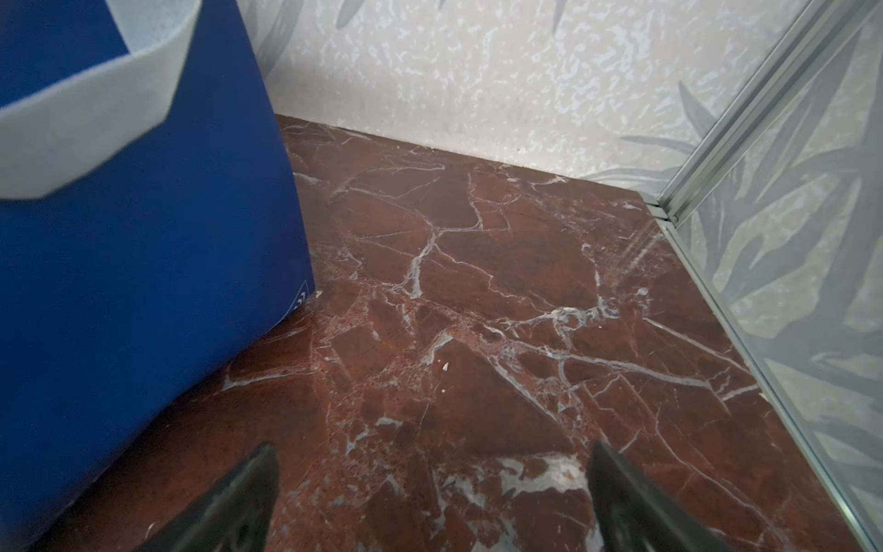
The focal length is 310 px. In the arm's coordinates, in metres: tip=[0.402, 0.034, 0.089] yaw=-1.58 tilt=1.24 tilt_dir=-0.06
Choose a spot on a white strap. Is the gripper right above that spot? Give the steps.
White strap: pixel (69, 125)
Where the gripper would land: (408, 511)
Offset right in the picture ~ -0.101 m
Offset up in the picture ~ 0.049 m
Picture right, in the arm's axes = (cos(yaw), sin(yaw)) = (cos(-1.58), sin(-1.58)) = (-0.009, -1.000)
Picture up, in the arm's axes = (-sin(yaw), cos(yaw)) = (1.000, -0.009)
Move = offset right * picture right + offset up * picture up = -0.101 * (-0.009, -1.000) + 0.049 * (1.000, -0.009) = (0.050, 0.101) m
Goal = tip + move = (0.402, 0.034) + (0.050, 0.101) = (0.452, 0.135) m
Length of the move = sqrt(0.050**2 + 0.101**2) = 0.113 m
Lined up (within 0.02 m)? 0.113 >= 0.02, so no
